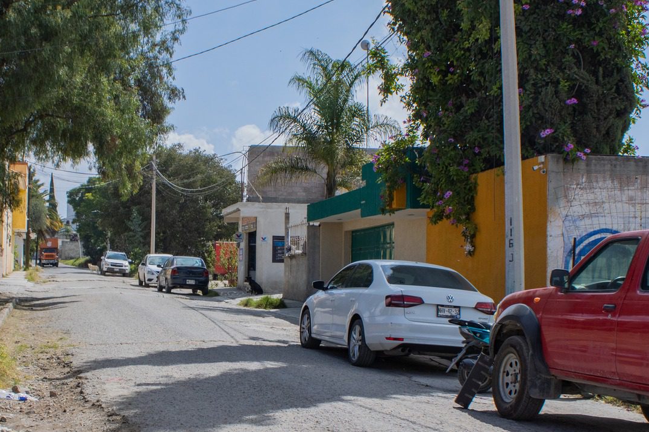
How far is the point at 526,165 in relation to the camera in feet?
50.3

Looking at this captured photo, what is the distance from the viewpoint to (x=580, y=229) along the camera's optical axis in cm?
1470

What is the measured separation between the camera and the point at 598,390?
7507mm

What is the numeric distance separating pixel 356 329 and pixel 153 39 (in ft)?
50.6

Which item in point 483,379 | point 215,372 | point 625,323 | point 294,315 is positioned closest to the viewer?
point 625,323

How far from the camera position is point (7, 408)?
8.95m

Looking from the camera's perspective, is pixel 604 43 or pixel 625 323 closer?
pixel 625 323

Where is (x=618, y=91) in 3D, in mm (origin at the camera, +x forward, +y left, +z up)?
(16398, -5151, 2181)

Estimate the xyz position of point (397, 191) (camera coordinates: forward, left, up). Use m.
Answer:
(19.58, -1.57, 0.53)

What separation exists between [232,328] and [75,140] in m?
7.81

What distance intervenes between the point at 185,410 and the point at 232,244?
38.1 meters

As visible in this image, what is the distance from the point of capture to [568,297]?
26.2 feet

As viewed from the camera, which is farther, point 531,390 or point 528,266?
point 528,266

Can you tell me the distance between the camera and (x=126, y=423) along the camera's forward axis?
791cm

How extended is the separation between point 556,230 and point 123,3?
46.3ft

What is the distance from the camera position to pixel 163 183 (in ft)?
197

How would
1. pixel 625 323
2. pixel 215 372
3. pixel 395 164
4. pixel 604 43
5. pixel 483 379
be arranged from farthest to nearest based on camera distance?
pixel 395 164, pixel 604 43, pixel 215 372, pixel 483 379, pixel 625 323

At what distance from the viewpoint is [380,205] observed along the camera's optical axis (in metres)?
21.4

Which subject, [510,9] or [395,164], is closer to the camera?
[510,9]

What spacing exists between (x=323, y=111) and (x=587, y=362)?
20867 millimetres

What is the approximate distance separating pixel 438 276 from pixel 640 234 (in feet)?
17.1

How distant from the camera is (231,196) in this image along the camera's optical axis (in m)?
59.9

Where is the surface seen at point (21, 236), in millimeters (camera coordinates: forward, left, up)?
(65988, 23426, -1506)
